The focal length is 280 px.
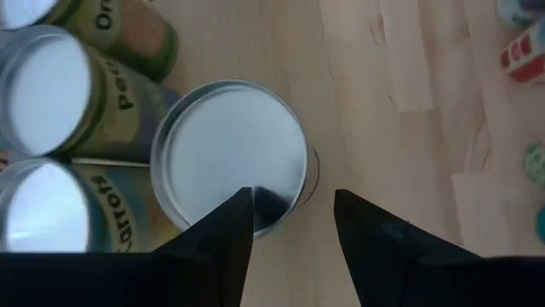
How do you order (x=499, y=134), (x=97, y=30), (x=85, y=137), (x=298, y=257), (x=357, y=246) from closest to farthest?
1. (x=357, y=246)
2. (x=85, y=137)
3. (x=97, y=30)
4. (x=298, y=257)
5. (x=499, y=134)

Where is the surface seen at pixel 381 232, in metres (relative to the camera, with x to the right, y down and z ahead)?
(0.028, 0.020, 0.072)

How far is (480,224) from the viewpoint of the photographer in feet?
0.986

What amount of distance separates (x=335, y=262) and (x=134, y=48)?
20.4cm

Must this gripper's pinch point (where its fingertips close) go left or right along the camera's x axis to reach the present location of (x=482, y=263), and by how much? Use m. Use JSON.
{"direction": "right", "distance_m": 0.022}

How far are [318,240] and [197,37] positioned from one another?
0.187 meters

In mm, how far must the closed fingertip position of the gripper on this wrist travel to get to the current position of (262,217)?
17

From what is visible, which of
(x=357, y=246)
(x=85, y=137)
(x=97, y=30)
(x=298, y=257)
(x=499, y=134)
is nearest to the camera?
(x=357, y=246)

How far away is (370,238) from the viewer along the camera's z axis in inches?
3.04

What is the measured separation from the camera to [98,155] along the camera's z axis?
6.06 inches

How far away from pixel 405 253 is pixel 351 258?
1.24 inches

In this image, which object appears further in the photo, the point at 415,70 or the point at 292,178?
the point at 415,70

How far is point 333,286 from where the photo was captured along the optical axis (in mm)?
191

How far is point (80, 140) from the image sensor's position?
5.35 inches

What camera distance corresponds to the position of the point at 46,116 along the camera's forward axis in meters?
0.141

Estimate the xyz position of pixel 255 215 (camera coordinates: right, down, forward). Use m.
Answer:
(-0.008, 0.025, 0.115)

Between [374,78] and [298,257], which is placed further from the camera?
[374,78]

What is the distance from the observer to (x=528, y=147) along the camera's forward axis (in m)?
0.297

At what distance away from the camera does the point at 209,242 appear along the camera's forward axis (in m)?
0.063

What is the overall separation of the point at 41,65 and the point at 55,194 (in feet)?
0.230

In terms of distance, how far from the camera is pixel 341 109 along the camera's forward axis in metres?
0.343

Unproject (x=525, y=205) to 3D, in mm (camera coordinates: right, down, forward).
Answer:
(271, 53, 293)

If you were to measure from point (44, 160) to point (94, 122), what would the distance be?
29mm

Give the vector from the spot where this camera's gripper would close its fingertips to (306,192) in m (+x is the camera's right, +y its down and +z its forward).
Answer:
(0.013, 0.007, 0.090)

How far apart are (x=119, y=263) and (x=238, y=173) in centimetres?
8.4

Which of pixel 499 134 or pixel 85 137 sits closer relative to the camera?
pixel 85 137

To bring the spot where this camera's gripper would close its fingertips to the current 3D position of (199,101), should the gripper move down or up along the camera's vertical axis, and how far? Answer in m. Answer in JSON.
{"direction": "up", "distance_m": 0.043}
